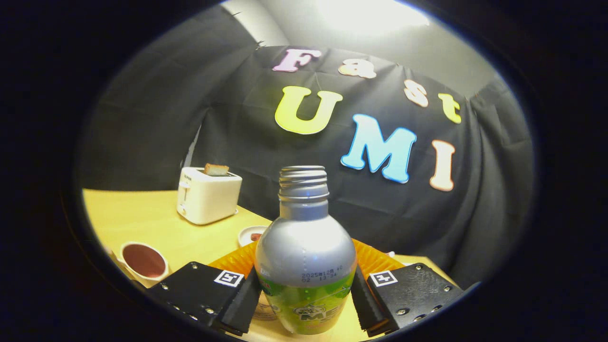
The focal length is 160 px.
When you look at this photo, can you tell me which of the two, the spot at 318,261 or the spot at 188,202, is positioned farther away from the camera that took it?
the spot at 188,202
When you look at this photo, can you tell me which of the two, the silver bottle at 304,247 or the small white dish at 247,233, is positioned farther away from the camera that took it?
the small white dish
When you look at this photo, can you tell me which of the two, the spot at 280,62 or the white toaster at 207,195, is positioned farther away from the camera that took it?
the spot at 280,62
